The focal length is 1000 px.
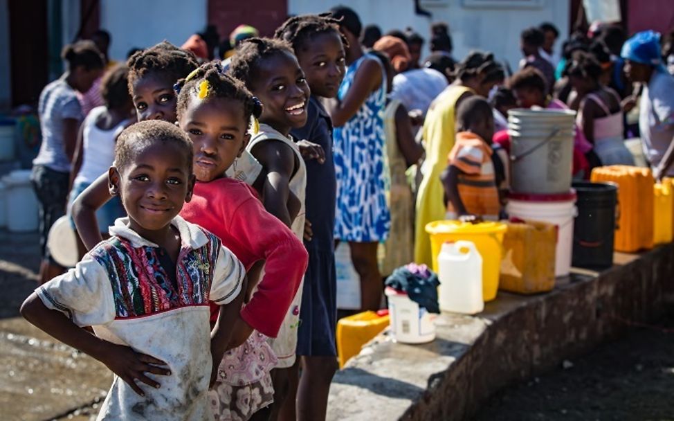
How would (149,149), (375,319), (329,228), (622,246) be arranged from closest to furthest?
1. (149,149)
2. (329,228)
3. (375,319)
4. (622,246)

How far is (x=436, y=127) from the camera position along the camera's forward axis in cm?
641

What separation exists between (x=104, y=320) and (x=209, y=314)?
31 centimetres

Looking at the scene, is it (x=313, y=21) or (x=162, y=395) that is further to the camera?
(x=313, y=21)

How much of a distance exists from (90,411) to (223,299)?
2.79 m

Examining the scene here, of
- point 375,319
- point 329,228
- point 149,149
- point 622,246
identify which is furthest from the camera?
point 622,246

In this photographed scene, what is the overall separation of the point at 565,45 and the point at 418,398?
8631mm

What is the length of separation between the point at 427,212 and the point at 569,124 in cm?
106

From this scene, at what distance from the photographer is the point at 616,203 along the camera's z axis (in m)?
6.63

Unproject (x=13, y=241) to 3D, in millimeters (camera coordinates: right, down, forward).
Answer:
(-3053, 291, 9398)

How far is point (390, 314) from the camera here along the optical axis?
4.90 metres

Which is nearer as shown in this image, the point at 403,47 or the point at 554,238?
the point at 554,238

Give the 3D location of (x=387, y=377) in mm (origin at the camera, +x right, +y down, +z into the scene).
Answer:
(217, 721, 4312)

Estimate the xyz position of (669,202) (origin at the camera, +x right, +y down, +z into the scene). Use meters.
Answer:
(2.47, -0.06, 7.40)

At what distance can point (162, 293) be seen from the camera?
2484 millimetres

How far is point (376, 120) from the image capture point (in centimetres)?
568

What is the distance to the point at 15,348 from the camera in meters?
6.12

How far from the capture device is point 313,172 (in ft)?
12.1

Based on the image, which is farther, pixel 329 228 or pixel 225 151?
pixel 329 228

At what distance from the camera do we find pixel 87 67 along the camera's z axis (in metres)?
7.11

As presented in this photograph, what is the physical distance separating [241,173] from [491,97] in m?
5.52

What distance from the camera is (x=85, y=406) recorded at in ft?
17.1

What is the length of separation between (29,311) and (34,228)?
25.8 feet
